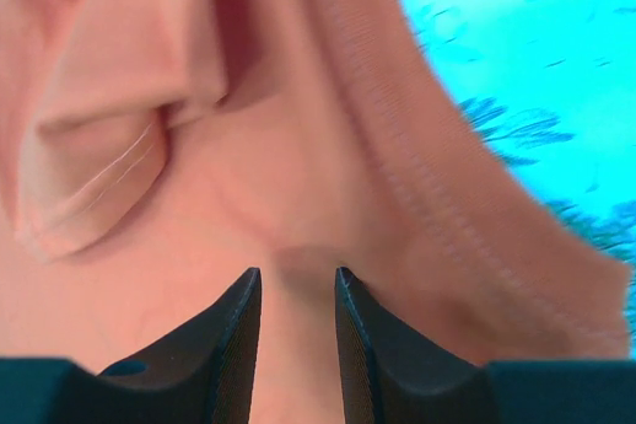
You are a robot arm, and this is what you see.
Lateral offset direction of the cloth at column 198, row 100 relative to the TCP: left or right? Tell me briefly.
left

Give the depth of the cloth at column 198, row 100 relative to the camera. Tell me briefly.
14.6 centimetres from the camera.

